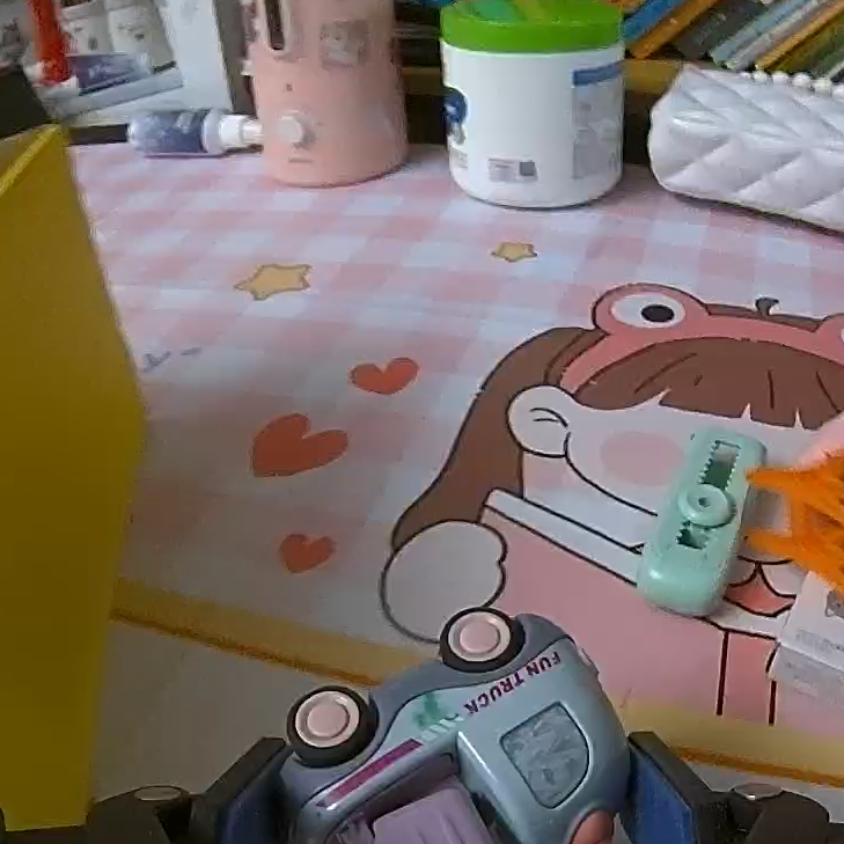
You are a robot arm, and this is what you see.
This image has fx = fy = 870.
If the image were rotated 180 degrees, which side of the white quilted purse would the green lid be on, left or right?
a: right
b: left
a: right
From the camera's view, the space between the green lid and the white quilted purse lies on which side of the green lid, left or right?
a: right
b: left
a: right
